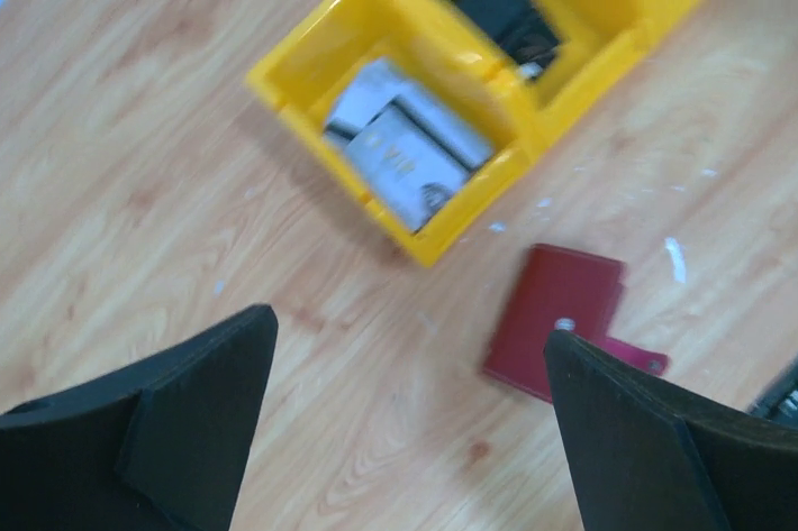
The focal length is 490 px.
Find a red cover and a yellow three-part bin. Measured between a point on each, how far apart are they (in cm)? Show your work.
Red cover: pixel (567, 292), depth ≈ 33.0 cm
Yellow three-part bin: pixel (418, 33), depth ≈ 32.5 cm
Gap across the image ≈ 20.2 cm
Depth gap = 33.0 − 32.5 = 0.5 cm
Distance = √(gap across the image² + depth gap²) = √(20.2² + 0.5²) = 20.2 cm
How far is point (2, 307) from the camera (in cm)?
41.7
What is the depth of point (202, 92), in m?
0.415
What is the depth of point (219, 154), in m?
0.408
